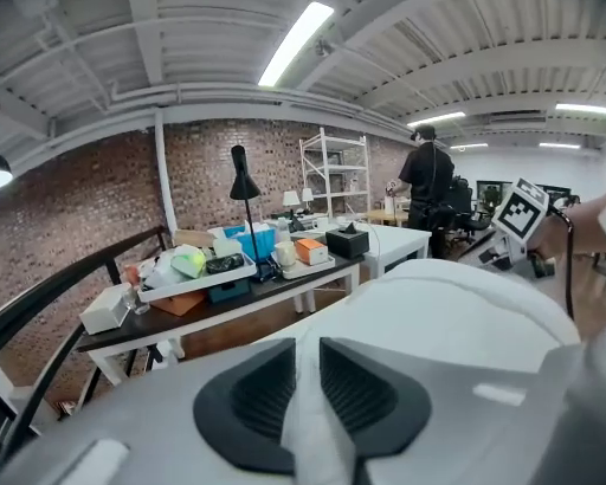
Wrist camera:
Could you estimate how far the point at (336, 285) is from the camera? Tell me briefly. Estimated at 2.03m.
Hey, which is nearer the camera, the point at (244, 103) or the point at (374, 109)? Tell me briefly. That would be the point at (244, 103).
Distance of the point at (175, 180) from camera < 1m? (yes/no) no
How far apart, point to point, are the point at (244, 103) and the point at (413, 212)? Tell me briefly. Approximately 2.76m.
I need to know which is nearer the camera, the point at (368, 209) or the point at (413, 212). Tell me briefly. It's the point at (413, 212).
